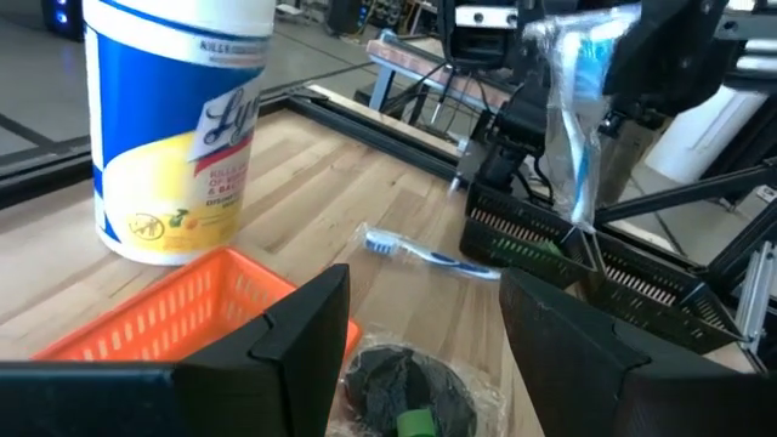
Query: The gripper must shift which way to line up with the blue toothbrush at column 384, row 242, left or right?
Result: left
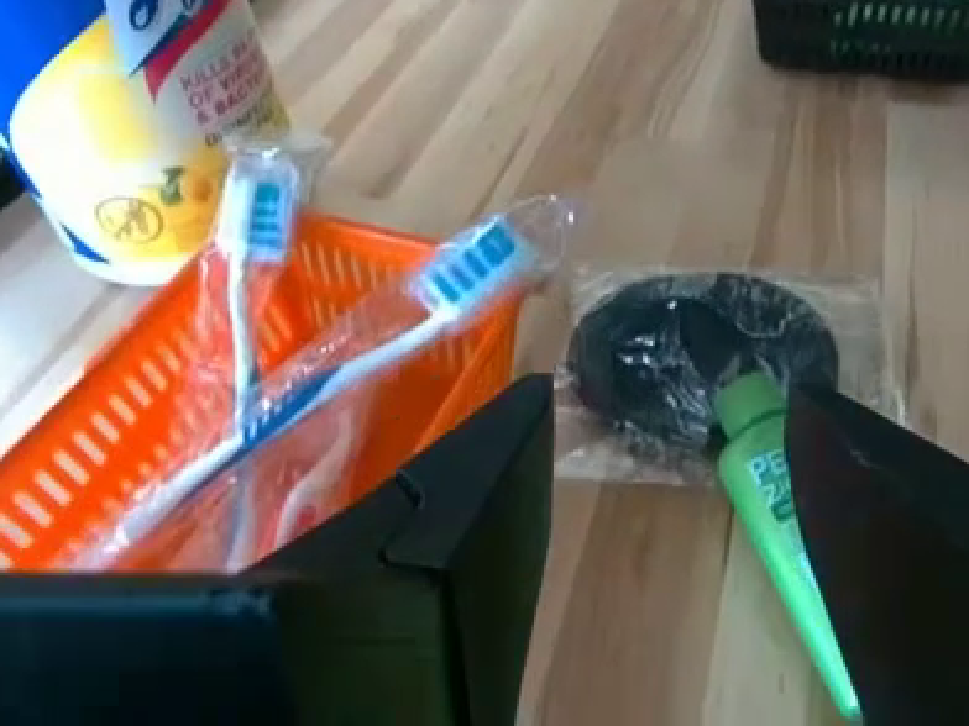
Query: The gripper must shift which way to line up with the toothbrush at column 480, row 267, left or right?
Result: left
